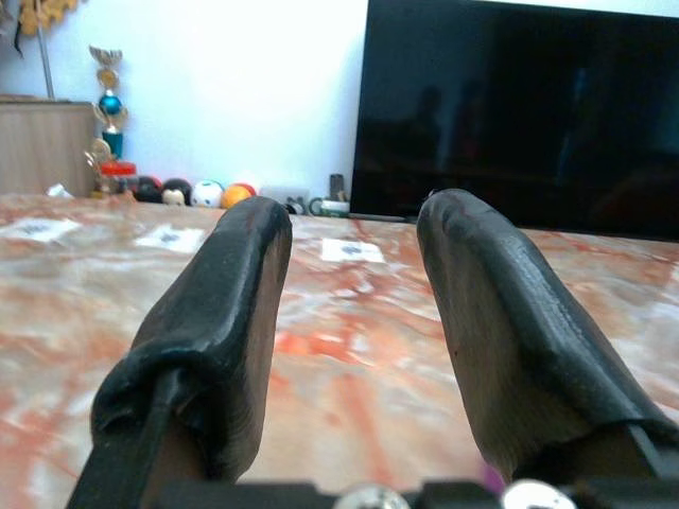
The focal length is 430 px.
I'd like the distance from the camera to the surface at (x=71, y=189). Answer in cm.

122.1 cm

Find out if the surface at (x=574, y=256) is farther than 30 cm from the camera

yes

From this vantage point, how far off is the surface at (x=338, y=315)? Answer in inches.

18.8 in

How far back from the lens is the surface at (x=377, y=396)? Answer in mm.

352 mm

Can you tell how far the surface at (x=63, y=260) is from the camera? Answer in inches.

22.1 in

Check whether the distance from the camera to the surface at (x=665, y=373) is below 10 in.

no

